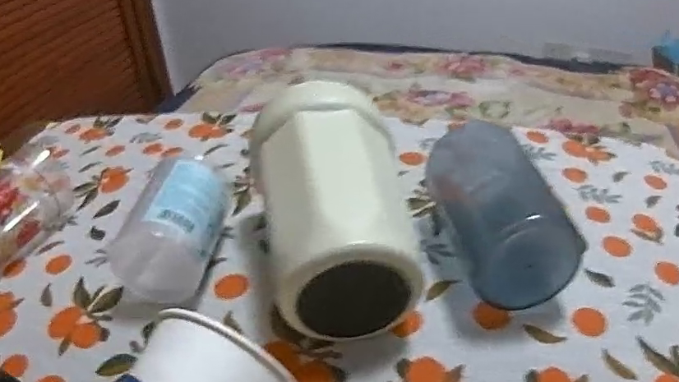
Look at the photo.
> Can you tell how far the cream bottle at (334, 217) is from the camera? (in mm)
218 millimetres.
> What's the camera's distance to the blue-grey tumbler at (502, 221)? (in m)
0.229 metres.
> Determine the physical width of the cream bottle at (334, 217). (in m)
0.067 metres.
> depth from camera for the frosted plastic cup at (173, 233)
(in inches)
10.2 inches.
